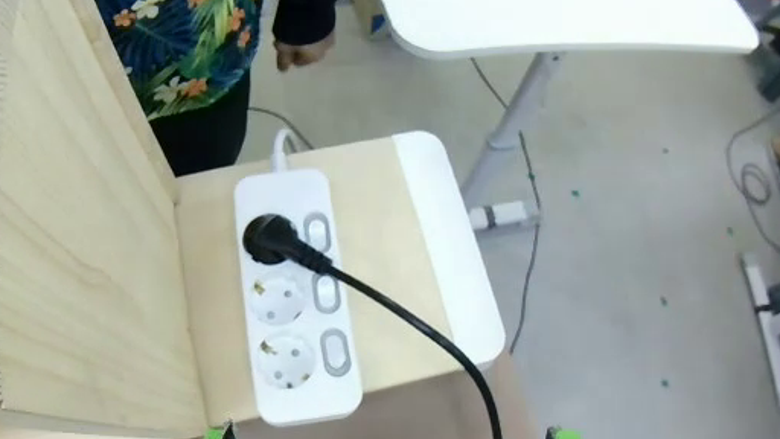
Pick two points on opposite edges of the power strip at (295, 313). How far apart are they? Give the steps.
Real span ≈ 17.7 cm
Endpoints: (273, 170), (313, 421)
Span in pixels = √((313 - 273)² + (421 - 170)²) = 254 px
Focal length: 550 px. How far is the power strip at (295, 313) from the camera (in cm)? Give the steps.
Distance = focal length · real span / span in pixels = 550 · 17.7 / 254 = 38.3 cm
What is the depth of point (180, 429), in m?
0.29
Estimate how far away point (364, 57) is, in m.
1.63
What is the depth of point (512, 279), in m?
1.44
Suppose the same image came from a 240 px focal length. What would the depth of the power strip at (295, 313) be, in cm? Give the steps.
Distance = focal length · real span / span in pixels = 240 · 17.7 / 254 = 16.7 cm
